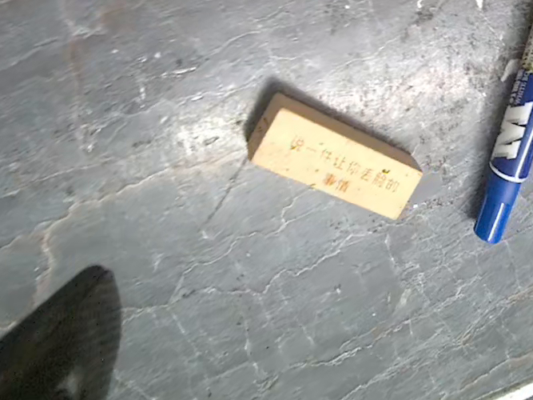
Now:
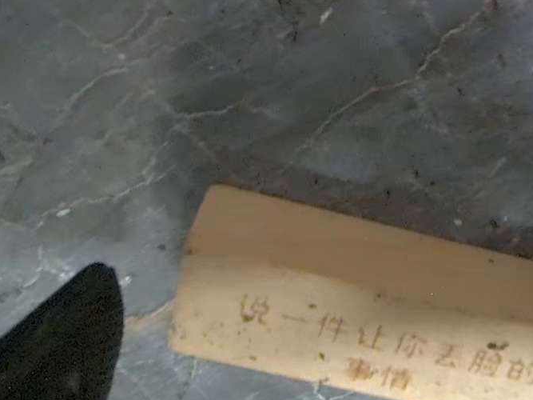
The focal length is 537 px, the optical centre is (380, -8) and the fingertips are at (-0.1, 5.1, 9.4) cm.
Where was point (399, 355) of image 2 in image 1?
[347, 173]
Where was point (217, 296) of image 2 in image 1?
[284, 135]
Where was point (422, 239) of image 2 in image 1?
[357, 130]
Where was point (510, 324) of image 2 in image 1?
[392, 160]
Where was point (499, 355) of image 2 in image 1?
[385, 176]
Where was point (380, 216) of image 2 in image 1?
[341, 118]
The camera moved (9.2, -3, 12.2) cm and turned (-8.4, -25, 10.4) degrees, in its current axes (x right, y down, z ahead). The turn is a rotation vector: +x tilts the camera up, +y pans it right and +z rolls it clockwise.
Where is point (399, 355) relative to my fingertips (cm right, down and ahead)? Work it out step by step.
Same point in image 1: (347, 173)
Lens distortion: small
Without the rotation = (347, 173) rotated by (8.4, 25, -10.4) degrees = (616, 80)
Shift in y = 80 - 355 = -275 px
Pixels from centre = 80 - (-8) = 88 px
Depth = (focal length * move down - pixels from centre * move ahead) / shift = (537 * (-3) - 88 * 12.2) / (-275) = (-1611 - 1073.6) / (-275) = -2684.6 / (-275) = 9.8 cm
Right of the camera ~ 0.3 cm
Down from the camera ~ 6.2 cm
Offset = (right, down, depth) - fingertips = (0.3, 6.2, 9.8) - (-0.1, 5.1, 9.4) = (0.4, 1.1, 0.4) cm
Between the fingers? maybe
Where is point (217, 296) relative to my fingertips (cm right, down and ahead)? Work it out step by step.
Same point in image 1: (284, 135)
Lens distortion: small
Without the rotation = (284, 135) rotated by (8.4, 25, -10.4) degrees = (542, 48)
Shift in x = 542 - 217 = 325 px
Pixels from centre = 542 - 380 = 162 px
Depth = (focal length * move right - pixels from centre * move ahead) / shift = (537 * 9.2 - 162 * 12.2) / 325 = (4940.4 - 1976.4) / 325 = 2964 / 325 = 9.1 cm
Right of the camera ~ -2.8 cm
Down from the camera ~ 4.8 cm
Offset = (right, down, depth) - fingertips = (-2.8, 4.8, 9.1) - (-0.1, 5.1, 9.4) = (-2.7, -0.3, -0.3) cm
Between the fingers? maybe
